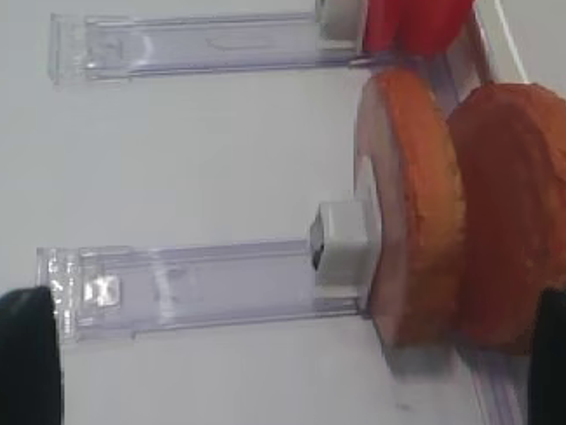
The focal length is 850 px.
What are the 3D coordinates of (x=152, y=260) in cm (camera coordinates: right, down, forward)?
(-5.3, 1.9, 35.1)

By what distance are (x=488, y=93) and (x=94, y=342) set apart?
0.174 m

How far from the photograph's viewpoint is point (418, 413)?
0.326 metres

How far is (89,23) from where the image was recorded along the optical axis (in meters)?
0.413

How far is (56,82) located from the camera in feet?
1.293

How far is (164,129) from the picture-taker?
0.383 meters

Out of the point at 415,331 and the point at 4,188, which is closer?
the point at 415,331

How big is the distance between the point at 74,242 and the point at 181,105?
0.268ft

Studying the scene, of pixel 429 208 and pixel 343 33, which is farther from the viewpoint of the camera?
pixel 343 33

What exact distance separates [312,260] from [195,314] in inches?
2.01

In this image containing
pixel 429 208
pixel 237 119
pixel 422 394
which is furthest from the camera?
pixel 237 119

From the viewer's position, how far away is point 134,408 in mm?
322

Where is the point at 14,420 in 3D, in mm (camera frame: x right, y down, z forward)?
(-32, 25, 106)

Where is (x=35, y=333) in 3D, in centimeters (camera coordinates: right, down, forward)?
(-3.1, 1.5, 11.1)

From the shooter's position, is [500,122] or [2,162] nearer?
[500,122]

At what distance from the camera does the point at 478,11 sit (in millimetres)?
401

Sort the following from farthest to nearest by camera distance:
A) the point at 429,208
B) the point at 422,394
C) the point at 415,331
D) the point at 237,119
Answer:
the point at 237,119
the point at 422,394
the point at 415,331
the point at 429,208

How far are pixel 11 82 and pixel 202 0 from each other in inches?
4.01

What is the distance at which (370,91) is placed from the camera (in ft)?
0.984

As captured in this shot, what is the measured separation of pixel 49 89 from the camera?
39.2 centimetres

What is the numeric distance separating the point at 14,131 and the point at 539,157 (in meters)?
0.229

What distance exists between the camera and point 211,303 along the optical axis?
343mm

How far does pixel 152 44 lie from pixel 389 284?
18.6 cm
